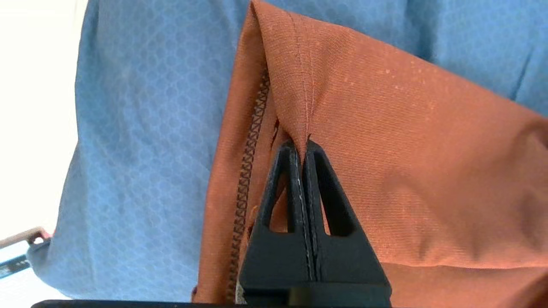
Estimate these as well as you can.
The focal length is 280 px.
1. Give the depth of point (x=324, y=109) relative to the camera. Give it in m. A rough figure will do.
Close to 0.15 meters.
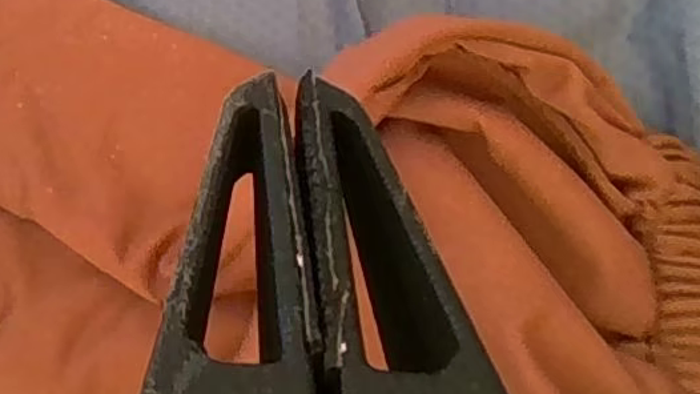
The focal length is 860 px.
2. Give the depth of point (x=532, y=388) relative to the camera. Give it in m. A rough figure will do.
Close to 0.28 meters.
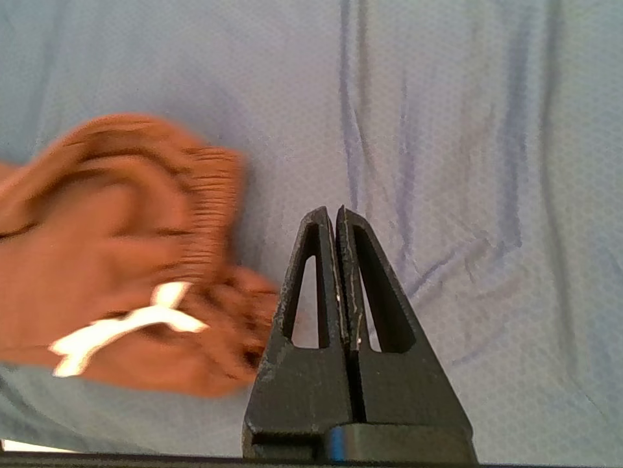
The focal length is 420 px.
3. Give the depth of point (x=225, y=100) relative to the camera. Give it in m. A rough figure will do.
Close to 0.43 meters.
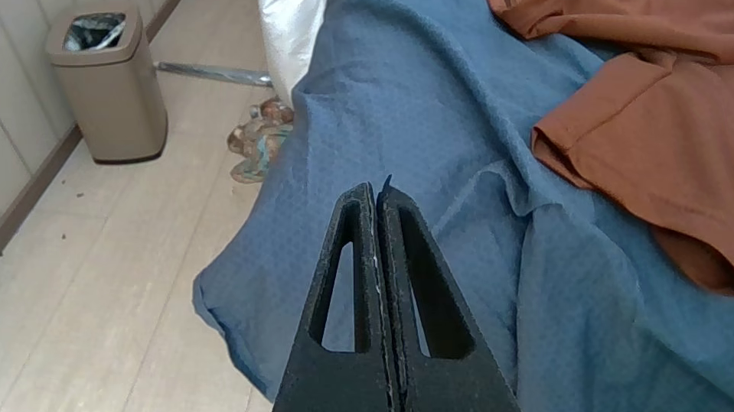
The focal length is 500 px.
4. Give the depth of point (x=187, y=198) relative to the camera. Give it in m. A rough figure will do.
Close to 1.07 meters.
